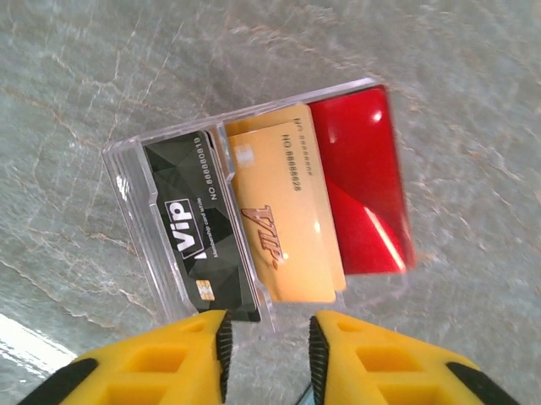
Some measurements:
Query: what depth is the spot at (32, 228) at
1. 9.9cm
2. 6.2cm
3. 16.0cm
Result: 3.
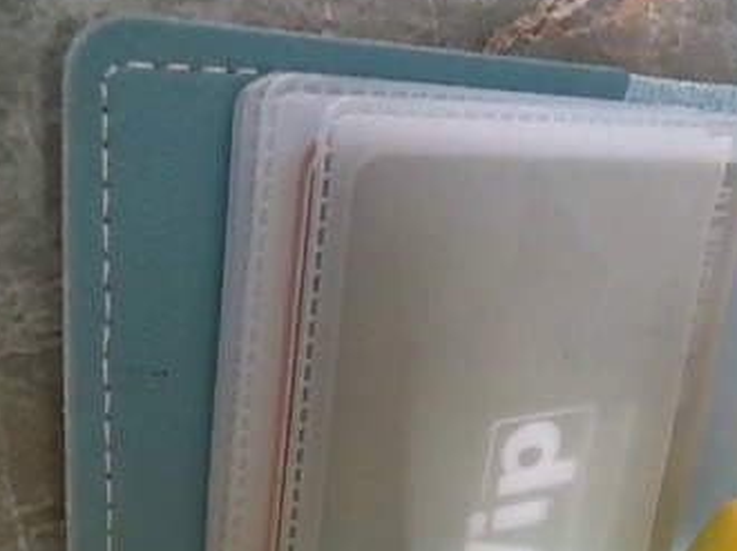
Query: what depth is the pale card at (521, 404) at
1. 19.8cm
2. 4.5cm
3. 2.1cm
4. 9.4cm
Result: 4.
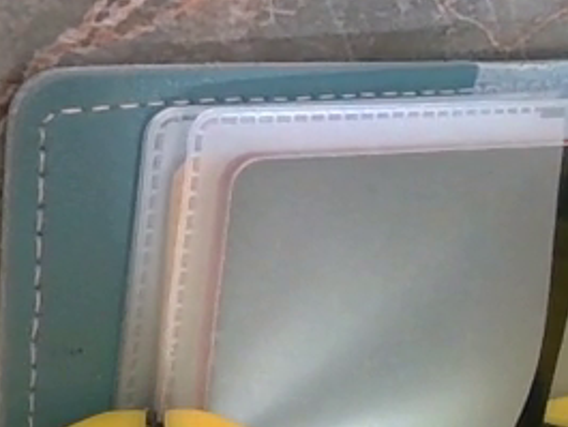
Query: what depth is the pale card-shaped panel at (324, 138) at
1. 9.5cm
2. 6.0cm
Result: 1.
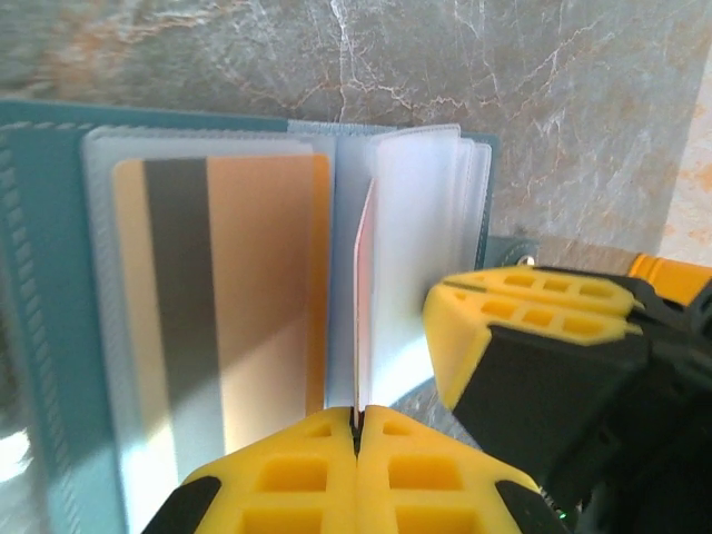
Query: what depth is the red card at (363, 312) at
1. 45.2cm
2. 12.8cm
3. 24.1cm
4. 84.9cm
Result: 2.
